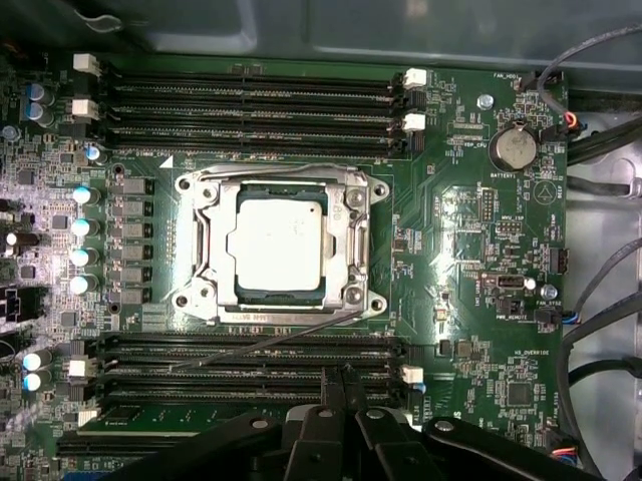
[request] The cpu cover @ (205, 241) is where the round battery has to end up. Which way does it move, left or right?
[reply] left
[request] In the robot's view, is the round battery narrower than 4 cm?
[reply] yes
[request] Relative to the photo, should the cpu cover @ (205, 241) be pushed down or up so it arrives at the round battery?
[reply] up
